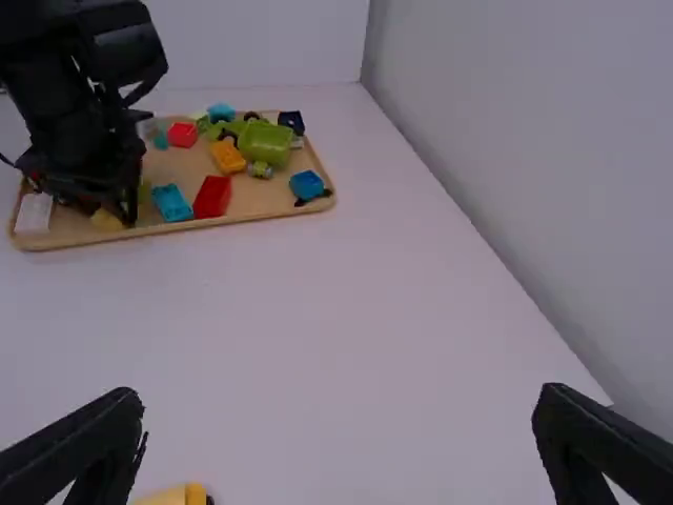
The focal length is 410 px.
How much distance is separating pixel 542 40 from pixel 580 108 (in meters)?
0.093

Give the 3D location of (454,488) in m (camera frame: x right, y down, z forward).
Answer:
(0.090, 0.178, 0.315)

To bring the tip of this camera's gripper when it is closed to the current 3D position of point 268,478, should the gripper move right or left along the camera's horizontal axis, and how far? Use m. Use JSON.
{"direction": "left", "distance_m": 0.053}

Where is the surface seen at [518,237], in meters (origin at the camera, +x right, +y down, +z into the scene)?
(0.224, -0.025, 0.509)

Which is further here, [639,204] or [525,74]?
[525,74]

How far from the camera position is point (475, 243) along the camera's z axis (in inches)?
20.75

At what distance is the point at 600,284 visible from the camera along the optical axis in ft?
1.348

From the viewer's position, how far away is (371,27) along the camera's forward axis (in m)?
0.809

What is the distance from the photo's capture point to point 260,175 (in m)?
0.565

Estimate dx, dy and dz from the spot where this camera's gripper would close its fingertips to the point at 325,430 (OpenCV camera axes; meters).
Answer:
(-0.011, 0.107, 0.243)

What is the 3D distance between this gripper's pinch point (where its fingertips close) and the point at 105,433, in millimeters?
49

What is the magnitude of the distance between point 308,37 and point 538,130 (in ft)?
1.614

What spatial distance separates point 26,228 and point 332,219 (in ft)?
1.126

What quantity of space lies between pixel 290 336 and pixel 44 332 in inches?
8.84

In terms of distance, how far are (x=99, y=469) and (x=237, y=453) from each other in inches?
10.28

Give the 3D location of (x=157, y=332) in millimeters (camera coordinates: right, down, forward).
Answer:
(-170, 71, 386)

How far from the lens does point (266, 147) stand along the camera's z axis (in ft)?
1.837

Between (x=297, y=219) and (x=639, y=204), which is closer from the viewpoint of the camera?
(x=639, y=204)

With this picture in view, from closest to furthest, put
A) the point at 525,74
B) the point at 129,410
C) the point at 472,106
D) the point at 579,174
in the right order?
the point at 129,410 < the point at 579,174 < the point at 525,74 < the point at 472,106

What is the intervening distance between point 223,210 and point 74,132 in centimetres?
17.9

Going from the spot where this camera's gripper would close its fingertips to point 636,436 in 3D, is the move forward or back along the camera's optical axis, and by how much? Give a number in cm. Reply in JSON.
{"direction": "back", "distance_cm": 2.9}

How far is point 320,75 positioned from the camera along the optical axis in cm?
81.7

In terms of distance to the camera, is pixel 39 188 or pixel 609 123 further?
pixel 39 188

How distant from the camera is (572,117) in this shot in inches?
16.32

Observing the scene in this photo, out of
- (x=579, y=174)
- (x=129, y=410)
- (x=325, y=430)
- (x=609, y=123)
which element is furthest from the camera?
(x=579, y=174)

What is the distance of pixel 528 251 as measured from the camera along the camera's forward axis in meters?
0.497

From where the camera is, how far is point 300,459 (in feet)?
1.049
